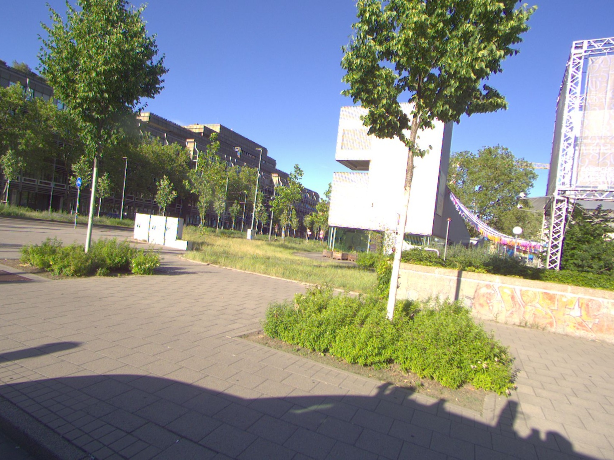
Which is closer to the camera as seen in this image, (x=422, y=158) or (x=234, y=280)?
(x=422, y=158)

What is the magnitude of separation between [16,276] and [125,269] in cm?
218

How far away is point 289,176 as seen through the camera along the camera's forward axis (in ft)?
126

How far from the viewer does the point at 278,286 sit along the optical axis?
30.2 feet

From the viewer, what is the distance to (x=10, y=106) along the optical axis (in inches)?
1936

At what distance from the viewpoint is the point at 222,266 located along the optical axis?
37.9 feet

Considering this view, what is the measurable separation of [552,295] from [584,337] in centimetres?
89

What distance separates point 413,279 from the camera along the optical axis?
8856 mm

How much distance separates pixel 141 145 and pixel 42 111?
53.5 meters

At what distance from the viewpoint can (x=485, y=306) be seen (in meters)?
8.16

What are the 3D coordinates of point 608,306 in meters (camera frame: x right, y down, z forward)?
(5.61, 1.38, 7.23)

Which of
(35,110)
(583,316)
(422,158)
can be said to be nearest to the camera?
(422,158)

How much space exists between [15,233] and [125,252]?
10968 millimetres

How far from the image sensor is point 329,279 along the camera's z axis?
1100 centimetres

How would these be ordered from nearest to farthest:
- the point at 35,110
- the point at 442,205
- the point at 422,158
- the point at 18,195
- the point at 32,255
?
the point at 422,158 → the point at 32,255 → the point at 442,205 → the point at 35,110 → the point at 18,195

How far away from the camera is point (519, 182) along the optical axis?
68.3 meters

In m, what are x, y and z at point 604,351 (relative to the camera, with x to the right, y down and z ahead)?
(4.96, 1.96, 6.46)

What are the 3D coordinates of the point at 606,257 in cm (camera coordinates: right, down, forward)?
(980, 87, 1277)

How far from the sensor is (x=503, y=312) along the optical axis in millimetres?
7994

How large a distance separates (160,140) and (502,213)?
65.3 m

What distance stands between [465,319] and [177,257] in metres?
10.9

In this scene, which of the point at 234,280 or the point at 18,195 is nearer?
the point at 234,280
